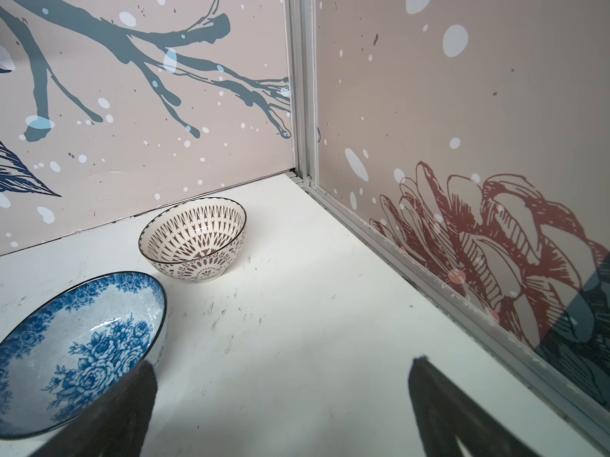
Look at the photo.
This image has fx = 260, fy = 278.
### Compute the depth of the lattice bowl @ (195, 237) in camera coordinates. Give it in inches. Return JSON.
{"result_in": 12.3}

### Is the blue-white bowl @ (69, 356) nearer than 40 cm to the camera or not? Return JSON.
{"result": true}

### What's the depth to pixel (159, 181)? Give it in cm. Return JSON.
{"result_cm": 43.9}

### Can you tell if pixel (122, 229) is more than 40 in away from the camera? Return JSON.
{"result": false}

